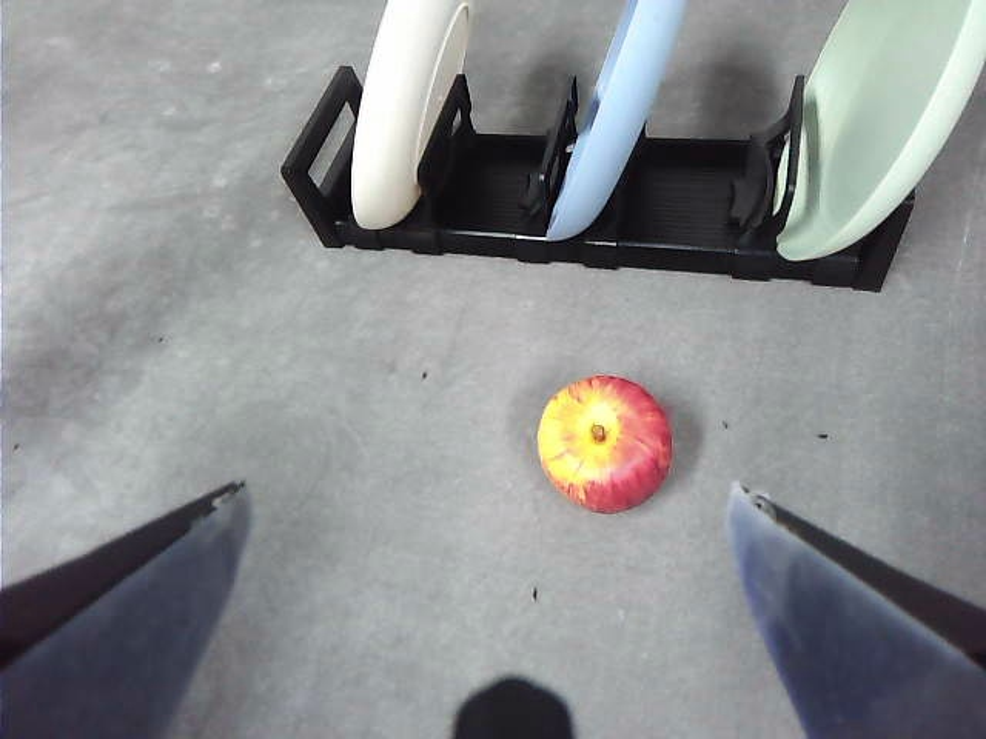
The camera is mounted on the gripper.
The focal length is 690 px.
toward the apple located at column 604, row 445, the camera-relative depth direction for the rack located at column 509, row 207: closer
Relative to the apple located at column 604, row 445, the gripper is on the left.
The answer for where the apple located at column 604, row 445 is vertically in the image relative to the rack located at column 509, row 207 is down.
